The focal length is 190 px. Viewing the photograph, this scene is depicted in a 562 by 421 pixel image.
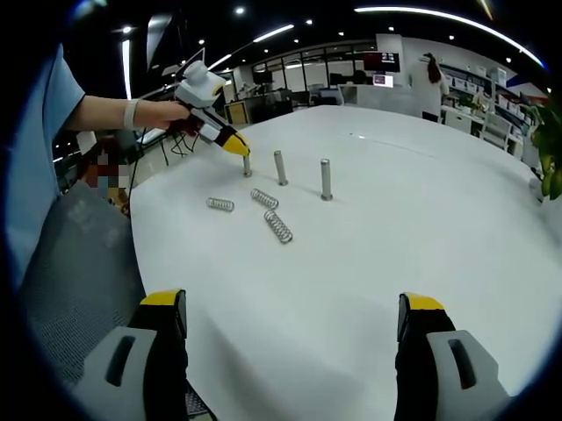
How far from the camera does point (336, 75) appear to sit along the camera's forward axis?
4.071 metres

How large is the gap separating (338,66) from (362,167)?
602.6 centimetres

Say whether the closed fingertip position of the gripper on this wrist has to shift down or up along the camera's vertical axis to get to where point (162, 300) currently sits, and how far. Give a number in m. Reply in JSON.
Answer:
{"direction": "up", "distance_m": 0.020}

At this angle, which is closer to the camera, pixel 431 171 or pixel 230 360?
pixel 230 360

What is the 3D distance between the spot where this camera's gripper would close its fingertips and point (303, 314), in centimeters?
2.9

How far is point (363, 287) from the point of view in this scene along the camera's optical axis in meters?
0.150

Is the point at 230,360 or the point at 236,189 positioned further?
the point at 236,189

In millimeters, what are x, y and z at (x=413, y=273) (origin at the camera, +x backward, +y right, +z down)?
(-147, 123, 59)

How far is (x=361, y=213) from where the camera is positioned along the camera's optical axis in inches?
8.89

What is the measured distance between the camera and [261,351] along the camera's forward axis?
0.385 ft

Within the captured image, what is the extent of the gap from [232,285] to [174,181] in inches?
15.01

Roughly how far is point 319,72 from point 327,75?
27.3 centimetres

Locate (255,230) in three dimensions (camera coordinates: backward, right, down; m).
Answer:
(-0.231, -0.042, 0.021)

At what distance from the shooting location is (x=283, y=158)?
399 mm

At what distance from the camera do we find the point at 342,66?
4146 mm

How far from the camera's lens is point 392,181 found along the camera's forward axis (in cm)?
27.5

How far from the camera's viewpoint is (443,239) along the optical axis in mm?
165

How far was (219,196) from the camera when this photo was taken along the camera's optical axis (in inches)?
12.26

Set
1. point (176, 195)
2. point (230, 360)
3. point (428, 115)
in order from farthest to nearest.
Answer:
point (428, 115), point (176, 195), point (230, 360)

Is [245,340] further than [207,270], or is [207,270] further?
[207,270]

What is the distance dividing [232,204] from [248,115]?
5.024m

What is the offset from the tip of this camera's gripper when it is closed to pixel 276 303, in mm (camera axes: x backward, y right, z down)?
(-27, -15, 18)

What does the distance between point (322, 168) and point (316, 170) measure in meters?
0.103

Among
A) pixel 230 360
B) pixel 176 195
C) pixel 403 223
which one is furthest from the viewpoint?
pixel 176 195

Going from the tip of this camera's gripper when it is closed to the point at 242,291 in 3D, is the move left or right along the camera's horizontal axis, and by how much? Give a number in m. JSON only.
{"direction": "left", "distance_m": 0.048}

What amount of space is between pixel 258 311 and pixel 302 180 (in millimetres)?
224

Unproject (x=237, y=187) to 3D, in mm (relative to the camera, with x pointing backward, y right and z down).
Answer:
(-326, -92, -48)
